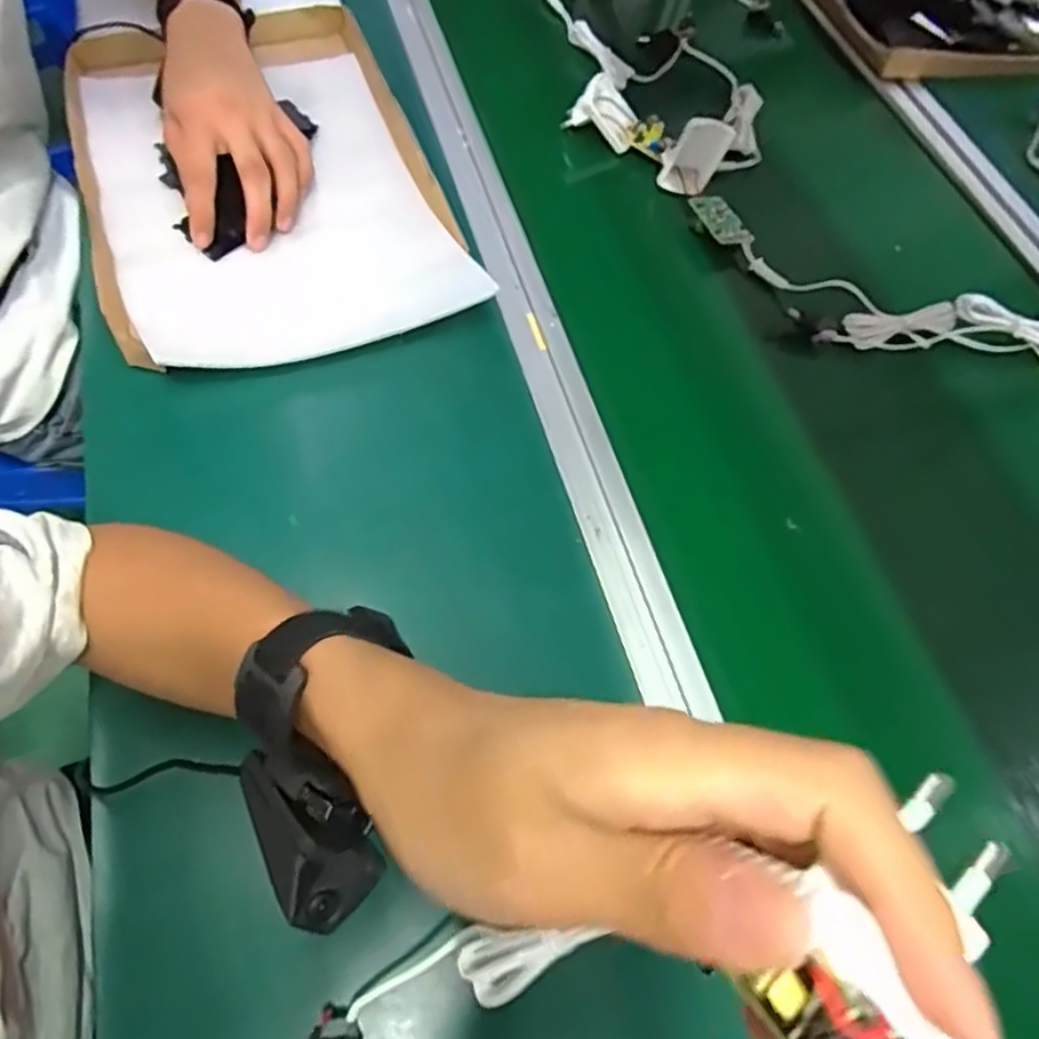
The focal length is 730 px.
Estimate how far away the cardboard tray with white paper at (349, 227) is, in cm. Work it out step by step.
Edges: (91, 265), (449, 205)
Physical size ≈ 28.5 cm
Size in pixels = √((449 − 91)² + (265 − 205)²) = 363 px
Depth = focal length × physical size ÷ size in pixels = 730 × 28.5 ÷ 363 = 57.3 cm
